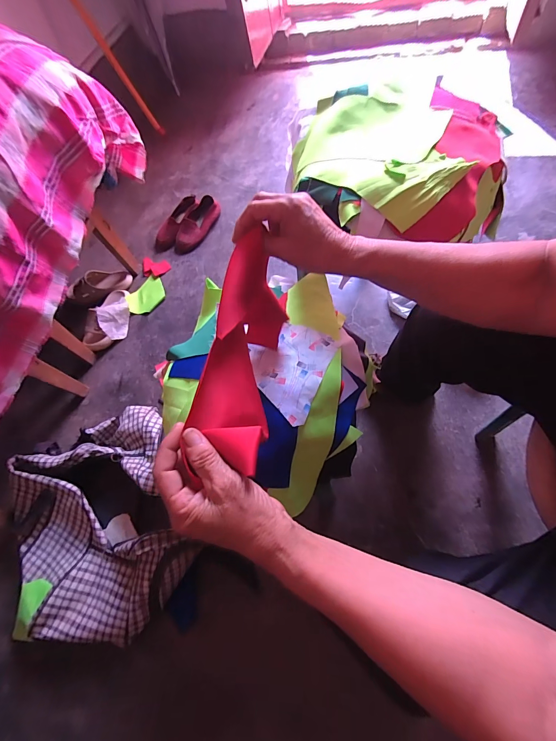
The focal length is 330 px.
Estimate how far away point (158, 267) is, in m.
1.09
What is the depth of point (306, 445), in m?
0.47
